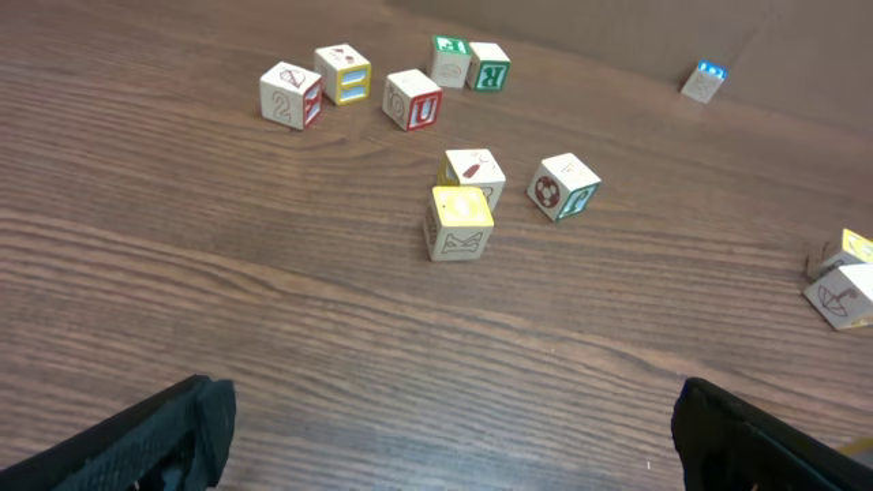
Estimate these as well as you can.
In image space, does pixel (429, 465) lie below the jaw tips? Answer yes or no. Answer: Yes.
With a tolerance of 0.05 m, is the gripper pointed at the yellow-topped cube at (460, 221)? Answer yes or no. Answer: yes
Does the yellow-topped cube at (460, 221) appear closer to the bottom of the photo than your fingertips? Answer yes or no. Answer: No.
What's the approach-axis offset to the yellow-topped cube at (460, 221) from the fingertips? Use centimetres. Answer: 14.6 cm.
